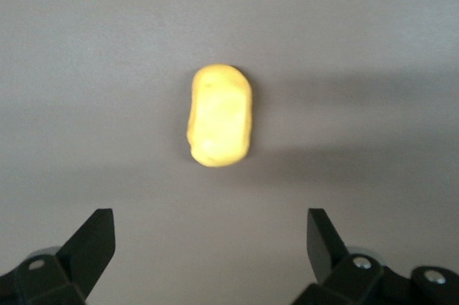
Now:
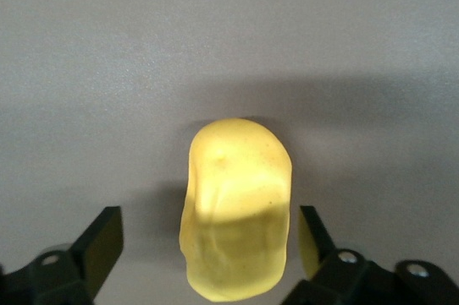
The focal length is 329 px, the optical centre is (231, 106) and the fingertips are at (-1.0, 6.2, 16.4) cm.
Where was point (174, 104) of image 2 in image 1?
[181, 58]
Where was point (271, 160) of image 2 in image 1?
[236, 84]
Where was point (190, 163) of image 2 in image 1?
[193, 90]
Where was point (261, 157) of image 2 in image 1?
[230, 82]
